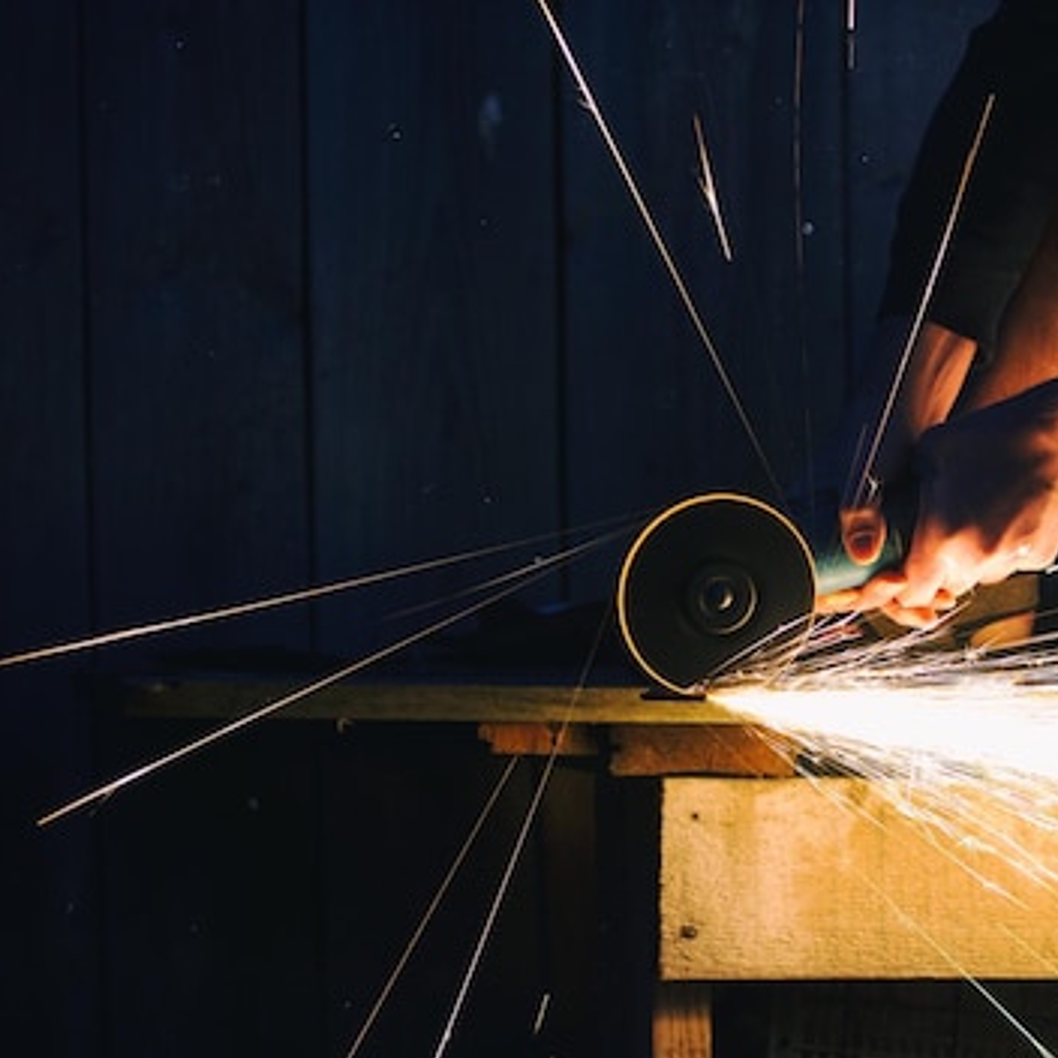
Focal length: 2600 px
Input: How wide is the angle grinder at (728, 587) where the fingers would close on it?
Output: 0.11 m
